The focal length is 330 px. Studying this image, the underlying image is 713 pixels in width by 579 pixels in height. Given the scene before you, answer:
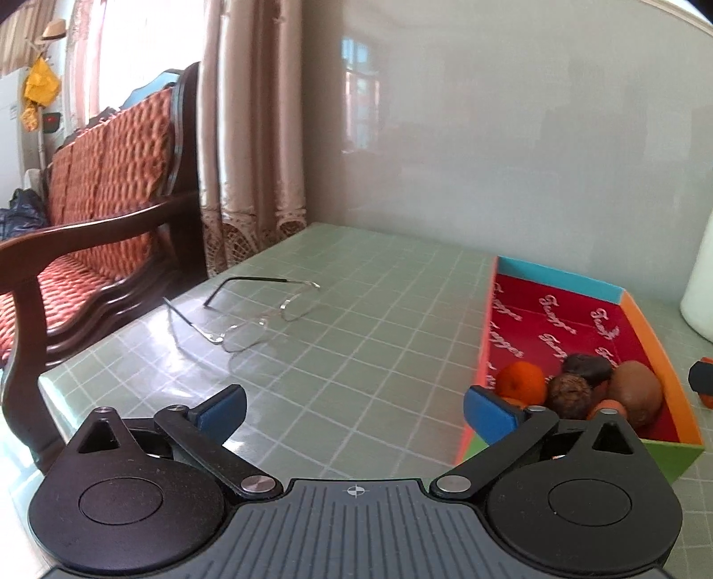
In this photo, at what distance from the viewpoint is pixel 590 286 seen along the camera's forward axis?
307mm

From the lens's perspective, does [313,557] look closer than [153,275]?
Yes

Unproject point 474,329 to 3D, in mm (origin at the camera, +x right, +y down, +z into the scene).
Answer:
(118, 22, 319)

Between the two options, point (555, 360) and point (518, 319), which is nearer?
point (555, 360)

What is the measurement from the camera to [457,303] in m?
0.366

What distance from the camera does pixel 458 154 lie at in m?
0.501

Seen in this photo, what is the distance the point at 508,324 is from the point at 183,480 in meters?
0.334

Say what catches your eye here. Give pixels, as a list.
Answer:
- glasses (246,335)

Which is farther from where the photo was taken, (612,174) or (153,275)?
(153,275)

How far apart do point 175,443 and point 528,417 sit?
0.103 metres

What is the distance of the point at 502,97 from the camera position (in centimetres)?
42.2

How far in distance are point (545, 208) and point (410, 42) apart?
14.52 inches

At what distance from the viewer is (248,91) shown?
49.2cm

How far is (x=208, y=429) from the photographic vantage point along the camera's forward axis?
96 millimetres

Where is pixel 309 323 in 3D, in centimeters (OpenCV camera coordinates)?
(-4.6, 1.5, 32.2)

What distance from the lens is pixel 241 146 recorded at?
52.9cm

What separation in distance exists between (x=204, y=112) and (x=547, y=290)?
62.1cm

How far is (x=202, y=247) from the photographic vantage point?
2.260 feet
